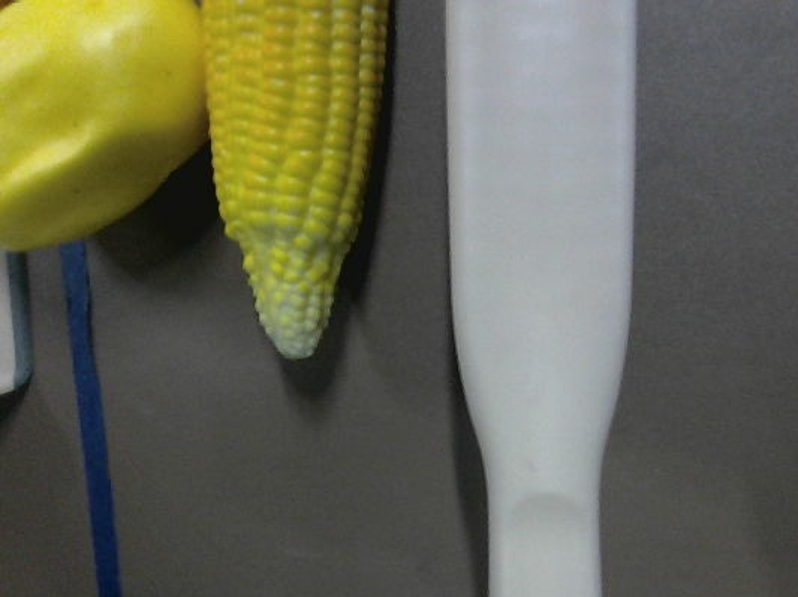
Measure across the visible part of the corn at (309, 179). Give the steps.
Physical span: about 3.9 cm
Edges: (216, 179), (366, 179)
Span in the image = 366 - 216 = 150 px
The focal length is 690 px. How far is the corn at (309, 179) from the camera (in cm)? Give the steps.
Depth = focal length * physical span / span in the image = 690 * 3.9 / 150 = 17.9 cm
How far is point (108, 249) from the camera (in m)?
0.228
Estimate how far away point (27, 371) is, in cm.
23.7
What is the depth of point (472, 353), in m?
0.127
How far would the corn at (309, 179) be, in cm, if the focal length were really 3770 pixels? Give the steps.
Depth = focal length * physical span / span in the image = 3770 * 3.9 / 150 = 98.0 cm
